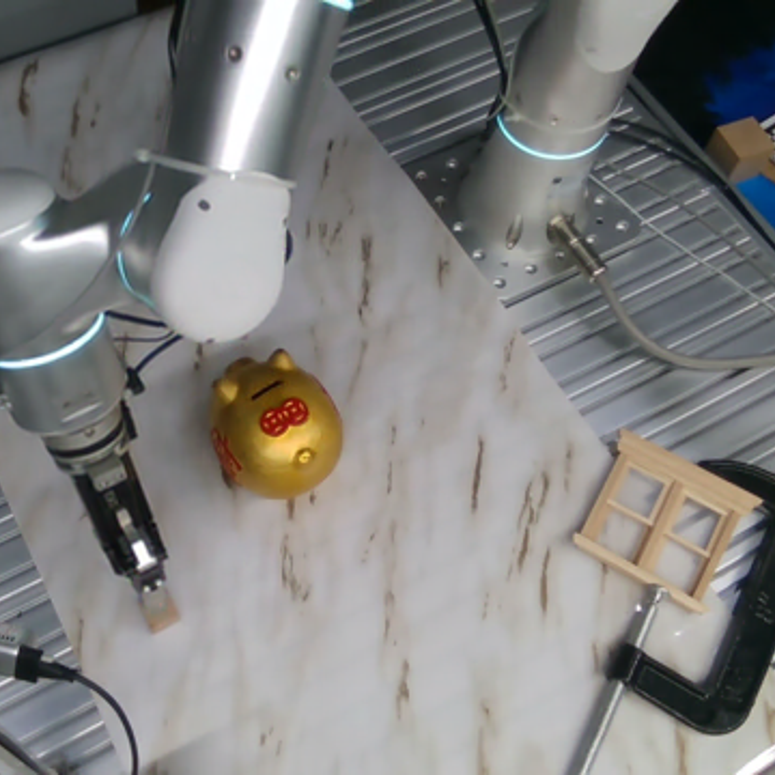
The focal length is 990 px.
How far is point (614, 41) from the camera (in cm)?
92.9
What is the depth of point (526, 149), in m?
1.082
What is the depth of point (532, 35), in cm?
99.0
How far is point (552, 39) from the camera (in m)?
0.962
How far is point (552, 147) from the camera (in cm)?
106.5
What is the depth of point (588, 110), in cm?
101.7
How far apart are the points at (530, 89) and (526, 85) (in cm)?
0.7
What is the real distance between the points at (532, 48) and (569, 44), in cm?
5.2
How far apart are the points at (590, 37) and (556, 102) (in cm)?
9.6
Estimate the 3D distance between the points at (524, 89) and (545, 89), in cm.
2.9
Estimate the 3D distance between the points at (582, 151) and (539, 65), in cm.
12.7
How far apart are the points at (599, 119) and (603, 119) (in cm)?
0.9
